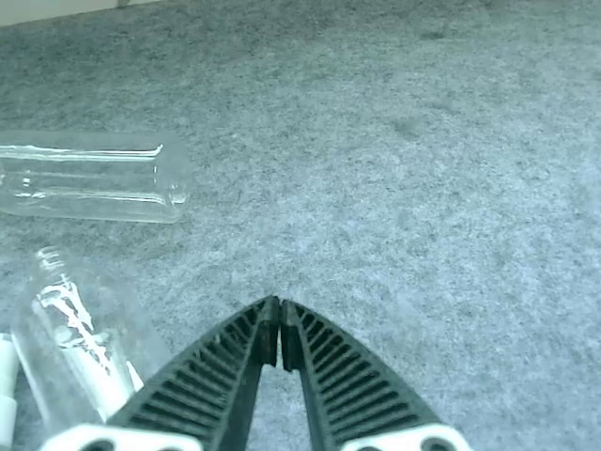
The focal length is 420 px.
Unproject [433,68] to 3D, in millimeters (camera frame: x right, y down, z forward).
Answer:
(83, -108, 290)

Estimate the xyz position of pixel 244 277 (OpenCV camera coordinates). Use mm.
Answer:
(-30, 23, 192)

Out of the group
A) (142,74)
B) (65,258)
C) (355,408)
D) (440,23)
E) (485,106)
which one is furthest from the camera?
(440,23)

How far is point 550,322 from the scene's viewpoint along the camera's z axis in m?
0.176

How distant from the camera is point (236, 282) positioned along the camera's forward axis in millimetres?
191

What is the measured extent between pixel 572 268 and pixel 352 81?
17.2cm

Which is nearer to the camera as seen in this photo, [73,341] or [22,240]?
[73,341]

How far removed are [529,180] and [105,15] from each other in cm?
33.8

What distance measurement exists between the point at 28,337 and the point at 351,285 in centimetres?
13.7

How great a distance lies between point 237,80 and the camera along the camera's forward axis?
0.285 metres

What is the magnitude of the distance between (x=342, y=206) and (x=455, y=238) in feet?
0.188

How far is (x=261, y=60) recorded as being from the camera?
299 mm

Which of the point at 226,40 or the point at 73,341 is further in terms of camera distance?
the point at 226,40

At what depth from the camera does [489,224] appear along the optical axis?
208 millimetres

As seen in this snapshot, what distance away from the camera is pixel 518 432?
0.495ft

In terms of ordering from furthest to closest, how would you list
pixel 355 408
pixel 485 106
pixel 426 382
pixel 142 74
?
pixel 142 74 > pixel 485 106 > pixel 426 382 > pixel 355 408

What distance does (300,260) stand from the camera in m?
0.197

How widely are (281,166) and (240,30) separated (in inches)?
5.91

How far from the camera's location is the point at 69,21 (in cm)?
33.9

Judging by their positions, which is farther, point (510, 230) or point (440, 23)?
point (440, 23)

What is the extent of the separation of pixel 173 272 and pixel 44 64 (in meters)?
0.216

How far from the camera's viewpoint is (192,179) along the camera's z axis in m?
0.230

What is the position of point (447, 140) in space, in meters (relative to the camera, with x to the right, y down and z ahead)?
(0.079, -0.050, 0.246)
